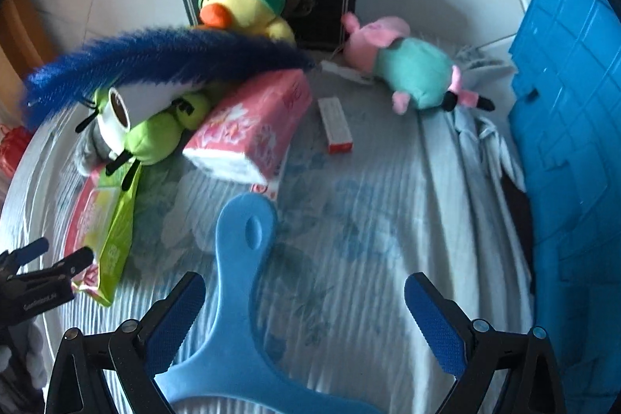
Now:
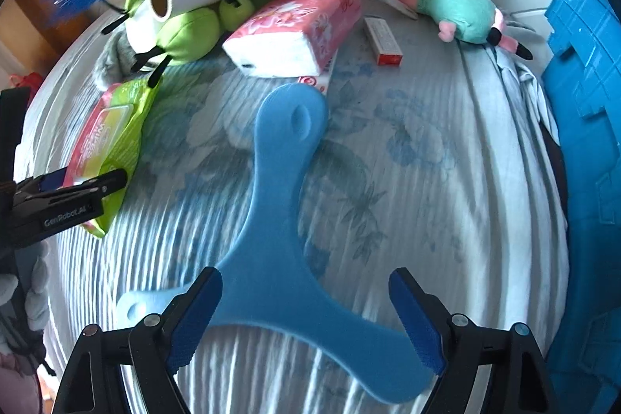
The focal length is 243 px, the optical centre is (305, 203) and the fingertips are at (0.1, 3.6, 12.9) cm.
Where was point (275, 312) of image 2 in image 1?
[244, 389]
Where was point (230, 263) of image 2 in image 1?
[205, 351]
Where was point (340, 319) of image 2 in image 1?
[297, 394]
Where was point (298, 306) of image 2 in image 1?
[262, 384]
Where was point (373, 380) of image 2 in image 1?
out of view
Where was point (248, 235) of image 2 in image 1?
[218, 331]
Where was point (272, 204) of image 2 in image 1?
[234, 306]
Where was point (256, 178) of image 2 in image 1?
[220, 284]
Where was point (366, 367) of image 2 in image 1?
out of view
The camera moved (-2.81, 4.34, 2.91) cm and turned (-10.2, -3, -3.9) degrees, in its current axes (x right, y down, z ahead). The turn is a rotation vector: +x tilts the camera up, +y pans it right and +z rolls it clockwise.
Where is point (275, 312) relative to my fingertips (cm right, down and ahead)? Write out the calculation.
Same point in image 1: (244, 389)
Lens distortion: too large to triangulate
Depth: about 13.4 cm
Right of the camera: about -1.8 cm
Down from the camera: about 6.5 cm
From the fingertips = (right, down, depth) - fingertips = (-1.8, 6.5, 13.4) - (0.1, 3.6, 12.9) = (-1.9, 2.9, 0.5) cm
Between the fingers? no
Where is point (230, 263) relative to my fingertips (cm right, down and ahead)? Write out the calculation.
Same point in image 1: (205, 351)
Lens distortion: too large to triangulate
Depth: about 14.0 cm
Right of the camera: about -4.6 cm
Down from the camera: about 3.6 cm
From the fingertips = (right, down, depth) - fingertips = (-4.6, 3.6, 14.0) - (0.1, 3.6, 12.9) = (-4.7, 0.0, 1.1) cm
Between the fingers? maybe
